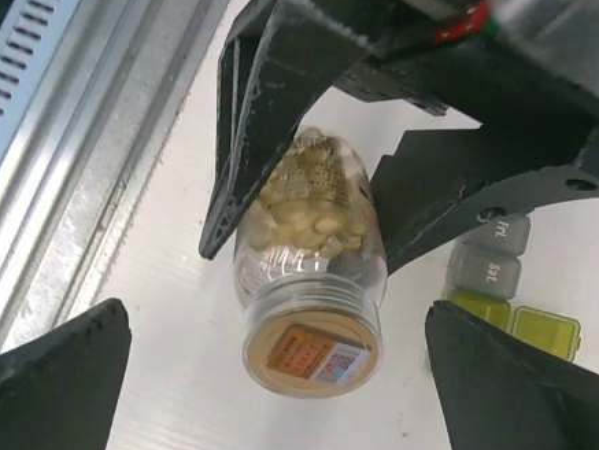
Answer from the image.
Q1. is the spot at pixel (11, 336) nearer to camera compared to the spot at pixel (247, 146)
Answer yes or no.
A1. no

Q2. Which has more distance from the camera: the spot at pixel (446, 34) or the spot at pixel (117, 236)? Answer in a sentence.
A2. Given the spot at pixel (117, 236) and the spot at pixel (446, 34), the farther one from the lens is the spot at pixel (117, 236).

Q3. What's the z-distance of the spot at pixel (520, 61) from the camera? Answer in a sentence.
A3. From the look of it, the spot at pixel (520, 61) is 12.1 cm from the camera.

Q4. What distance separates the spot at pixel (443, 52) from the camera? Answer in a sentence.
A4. The distance between the camera and the spot at pixel (443, 52) comes out to 13.0 cm.

